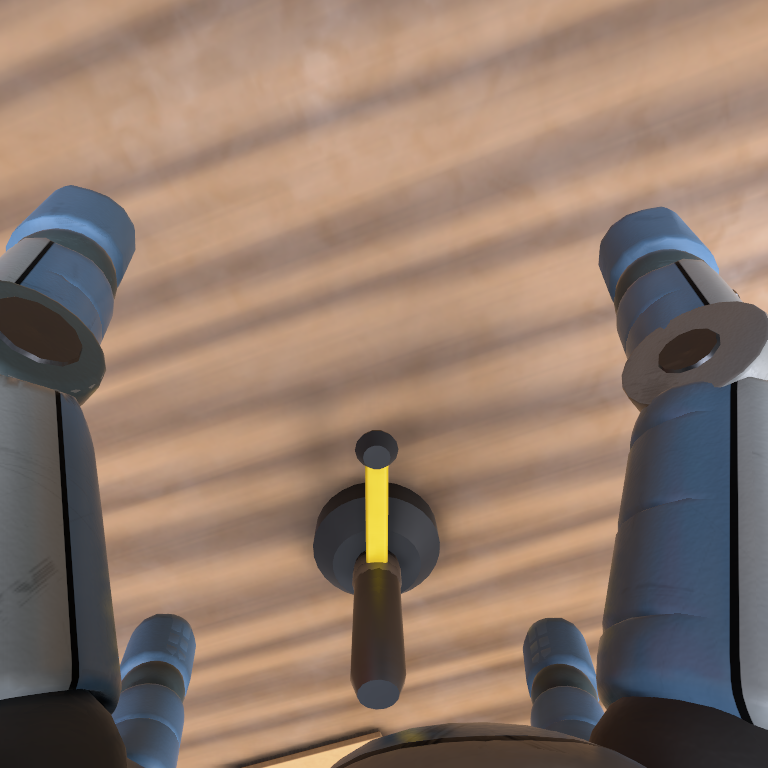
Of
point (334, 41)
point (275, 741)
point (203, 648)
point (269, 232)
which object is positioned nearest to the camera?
point (334, 41)

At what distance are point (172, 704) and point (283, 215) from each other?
0.24m

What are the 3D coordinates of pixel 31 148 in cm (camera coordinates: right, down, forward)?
(-19.4, -12.9, 28.8)

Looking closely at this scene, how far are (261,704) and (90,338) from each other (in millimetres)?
477

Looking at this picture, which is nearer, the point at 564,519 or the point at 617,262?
the point at 617,262

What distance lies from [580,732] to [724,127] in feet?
1.02

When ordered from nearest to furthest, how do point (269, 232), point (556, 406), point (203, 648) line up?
point (269, 232) < point (556, 406) < point (203, 648)

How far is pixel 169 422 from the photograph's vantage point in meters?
0.35

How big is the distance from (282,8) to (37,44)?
0.13 meters

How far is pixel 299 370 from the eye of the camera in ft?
1.12

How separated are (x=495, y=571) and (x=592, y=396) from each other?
0.16 meters

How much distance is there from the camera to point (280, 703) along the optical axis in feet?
1.50

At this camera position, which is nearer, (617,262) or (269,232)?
(617,262)

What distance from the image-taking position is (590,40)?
0.27 metres

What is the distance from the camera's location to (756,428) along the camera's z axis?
0.06m

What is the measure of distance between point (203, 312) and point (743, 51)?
33.3 centimetres

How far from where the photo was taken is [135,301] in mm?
321

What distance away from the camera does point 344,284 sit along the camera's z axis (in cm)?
32.0

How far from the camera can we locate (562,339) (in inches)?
13.23

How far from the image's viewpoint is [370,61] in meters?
0.28

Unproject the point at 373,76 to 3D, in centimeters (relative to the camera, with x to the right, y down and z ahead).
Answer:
(-0.6, -16.3, 27.8)

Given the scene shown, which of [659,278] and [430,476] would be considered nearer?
[659,278]

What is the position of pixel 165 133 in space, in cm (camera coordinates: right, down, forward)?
(-11.9, -13.7, 28.6)
